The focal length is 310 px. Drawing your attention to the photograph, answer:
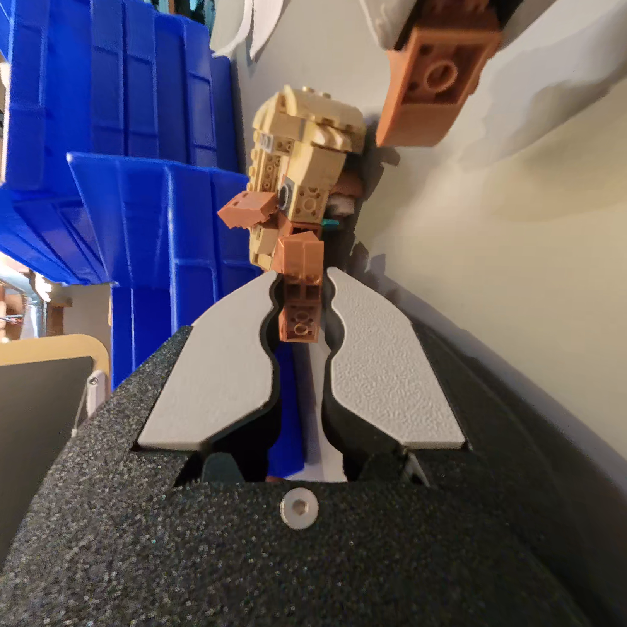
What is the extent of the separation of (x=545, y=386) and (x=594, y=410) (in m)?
0.010

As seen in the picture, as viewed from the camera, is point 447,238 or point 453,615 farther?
point 447,238

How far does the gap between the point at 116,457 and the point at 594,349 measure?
4.16 inches

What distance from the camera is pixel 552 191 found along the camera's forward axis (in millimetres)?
79

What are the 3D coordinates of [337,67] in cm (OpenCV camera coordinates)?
(1.2, -12.9, 15.5)

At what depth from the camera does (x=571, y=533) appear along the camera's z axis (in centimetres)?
5.4

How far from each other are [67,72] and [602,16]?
1.130ft

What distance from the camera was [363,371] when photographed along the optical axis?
0.081 metres

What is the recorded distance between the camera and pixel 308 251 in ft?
0.395

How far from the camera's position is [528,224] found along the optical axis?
84 millimetres

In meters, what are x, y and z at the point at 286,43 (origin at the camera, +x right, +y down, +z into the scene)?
(-0.019, -0.188, 0.204)

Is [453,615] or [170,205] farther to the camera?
[170,205]

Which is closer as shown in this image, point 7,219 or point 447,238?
point 447,238

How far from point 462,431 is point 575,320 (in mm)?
40

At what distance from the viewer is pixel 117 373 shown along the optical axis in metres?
0.391

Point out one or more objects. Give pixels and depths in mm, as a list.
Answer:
- stacked blue storage bins (157,126): 258 mm
- pale tabletop (534,246): 83 mm

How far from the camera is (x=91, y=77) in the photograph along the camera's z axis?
0.791 ft

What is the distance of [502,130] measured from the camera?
0.087 meters
